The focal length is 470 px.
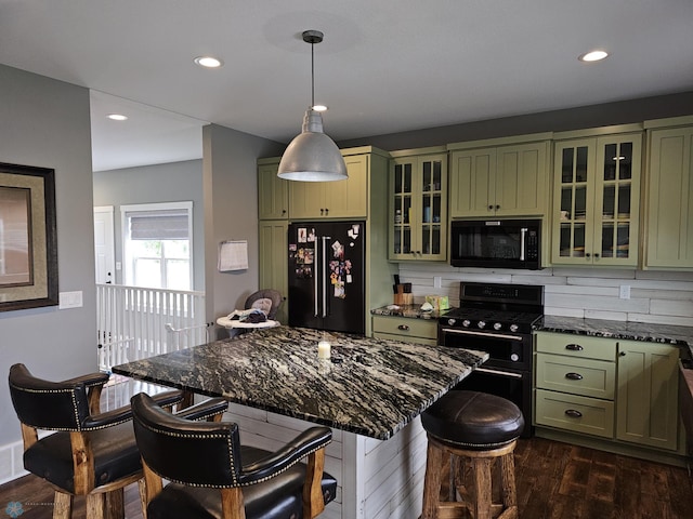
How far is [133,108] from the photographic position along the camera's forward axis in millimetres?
3771

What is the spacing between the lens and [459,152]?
3.96 metres

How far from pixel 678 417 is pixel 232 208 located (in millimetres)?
3859

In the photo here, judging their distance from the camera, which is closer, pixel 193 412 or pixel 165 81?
pixel 193 412

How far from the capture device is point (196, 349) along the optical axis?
8.27 ft

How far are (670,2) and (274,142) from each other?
3609 millimetres

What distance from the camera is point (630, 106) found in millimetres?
3561

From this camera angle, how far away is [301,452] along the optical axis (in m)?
1.42

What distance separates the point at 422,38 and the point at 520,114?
71.0 inches

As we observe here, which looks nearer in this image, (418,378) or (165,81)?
(418,378)

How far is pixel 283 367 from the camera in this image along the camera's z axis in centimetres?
218

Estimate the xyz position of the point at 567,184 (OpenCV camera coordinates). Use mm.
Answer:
(1705, -579, 3592)

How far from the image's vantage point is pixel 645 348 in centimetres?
311

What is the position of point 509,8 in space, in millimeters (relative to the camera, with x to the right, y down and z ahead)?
(754, -1166, 2160)

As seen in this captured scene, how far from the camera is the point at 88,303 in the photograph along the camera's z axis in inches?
132

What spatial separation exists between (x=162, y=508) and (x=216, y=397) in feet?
1.50

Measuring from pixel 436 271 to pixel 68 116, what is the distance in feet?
10.6

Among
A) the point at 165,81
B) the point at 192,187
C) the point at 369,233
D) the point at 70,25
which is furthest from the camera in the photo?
the point at 192,187

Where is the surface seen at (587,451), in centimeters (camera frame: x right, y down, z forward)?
(173, 138, 336)

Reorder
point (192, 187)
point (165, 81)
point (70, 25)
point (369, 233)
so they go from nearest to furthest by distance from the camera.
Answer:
point (70, 25), point (165, 81), point (369, 233), point (192, 187)

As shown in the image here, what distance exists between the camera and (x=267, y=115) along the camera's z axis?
3.97m

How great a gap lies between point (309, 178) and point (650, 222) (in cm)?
244

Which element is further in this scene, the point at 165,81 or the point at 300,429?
the point at 165,81
